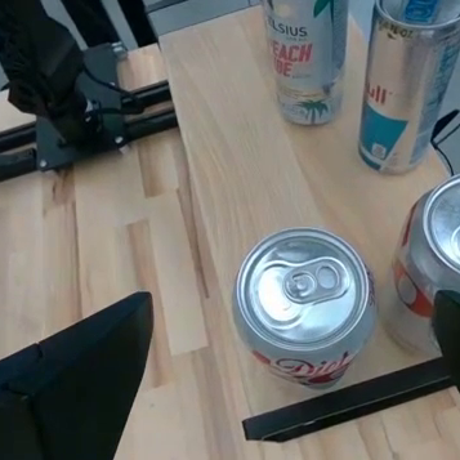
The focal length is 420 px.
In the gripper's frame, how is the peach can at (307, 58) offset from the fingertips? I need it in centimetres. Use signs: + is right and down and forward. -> 2.5, -6.9, 22.3
